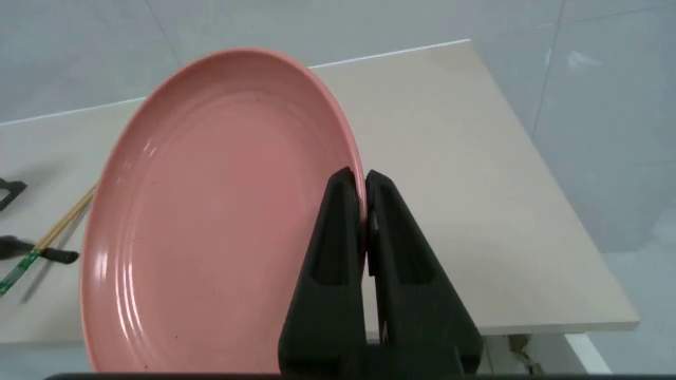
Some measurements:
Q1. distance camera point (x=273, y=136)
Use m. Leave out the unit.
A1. 0.157

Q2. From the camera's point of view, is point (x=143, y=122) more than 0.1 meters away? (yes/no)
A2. yes

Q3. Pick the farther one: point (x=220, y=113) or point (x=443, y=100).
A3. point (x=443, y=100)

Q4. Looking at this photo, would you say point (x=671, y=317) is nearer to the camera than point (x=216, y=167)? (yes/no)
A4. no

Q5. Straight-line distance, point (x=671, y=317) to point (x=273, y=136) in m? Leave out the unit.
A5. 1.279

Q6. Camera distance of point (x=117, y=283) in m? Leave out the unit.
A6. 0.175

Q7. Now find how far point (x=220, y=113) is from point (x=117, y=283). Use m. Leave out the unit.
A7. 0.101

